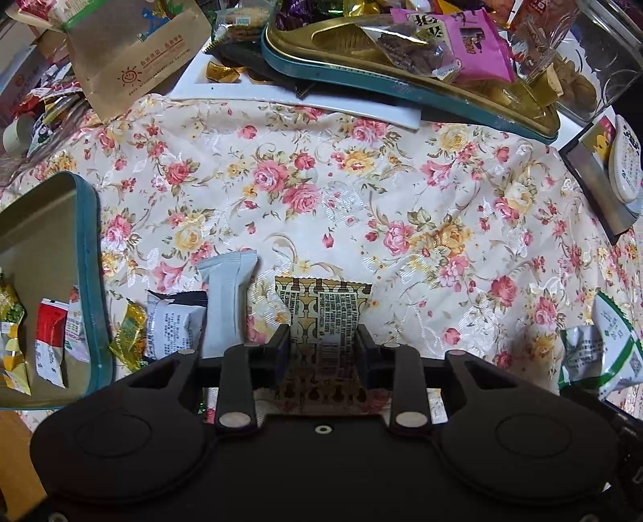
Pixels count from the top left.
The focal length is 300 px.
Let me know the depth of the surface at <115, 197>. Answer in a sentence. The surface at <115, 197> has a depth from the camera of 20.9 cm.
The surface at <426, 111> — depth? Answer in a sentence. The surface at <426, 111> appears at a camera distance of 21.8 cm.
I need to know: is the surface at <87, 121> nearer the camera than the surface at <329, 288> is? No
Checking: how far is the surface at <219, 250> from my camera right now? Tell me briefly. The camera depth at the surface at <219, 250> is 20.2 cm.
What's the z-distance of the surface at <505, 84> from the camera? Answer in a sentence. The z-distance from the camera to the surface at <505, 84> is 20.5 cm.
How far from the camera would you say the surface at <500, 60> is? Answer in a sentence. In camera coordinates, the surface at <500, 60> has a depth of 18.7 cm.
